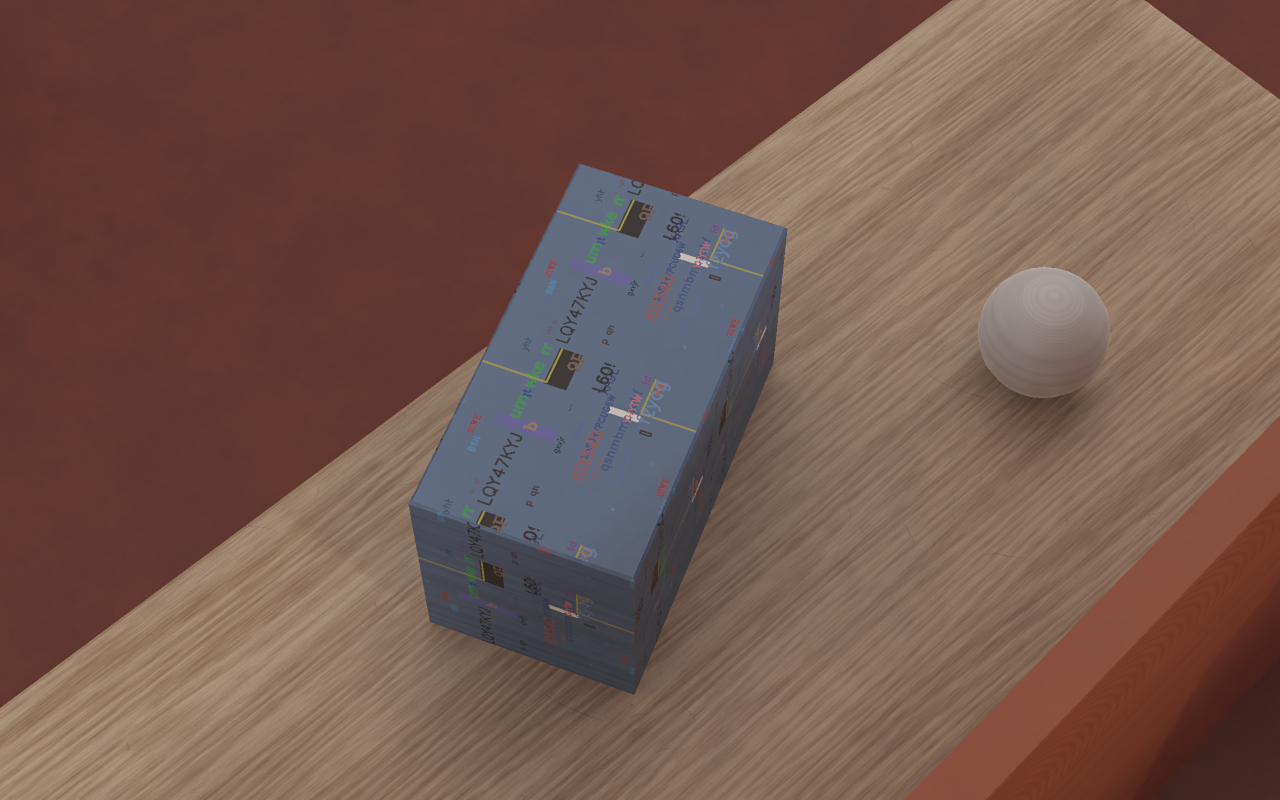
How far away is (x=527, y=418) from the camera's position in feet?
1.921

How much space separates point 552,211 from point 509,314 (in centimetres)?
109.0

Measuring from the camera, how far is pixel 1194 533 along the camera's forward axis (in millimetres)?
402

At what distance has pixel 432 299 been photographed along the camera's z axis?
1643 mm

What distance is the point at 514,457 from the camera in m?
0.579

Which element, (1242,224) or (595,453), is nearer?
(595,453)

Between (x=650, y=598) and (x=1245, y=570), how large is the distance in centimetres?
19.5

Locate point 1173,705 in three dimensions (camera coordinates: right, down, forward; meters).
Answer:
(0.123, 0.070, 0.500)

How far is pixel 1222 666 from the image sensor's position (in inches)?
20.69

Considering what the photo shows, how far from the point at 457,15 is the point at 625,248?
1215mm

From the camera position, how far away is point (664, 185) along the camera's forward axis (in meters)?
1.699

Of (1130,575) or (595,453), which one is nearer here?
(1130,575)

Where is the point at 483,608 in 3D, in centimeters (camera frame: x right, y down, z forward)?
(-4.4, 5.9, 61.1)

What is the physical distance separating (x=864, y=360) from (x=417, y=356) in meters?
0.963

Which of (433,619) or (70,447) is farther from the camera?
(70,447)

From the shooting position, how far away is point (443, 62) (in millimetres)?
1763

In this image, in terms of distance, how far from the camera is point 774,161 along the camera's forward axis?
0.723 meters

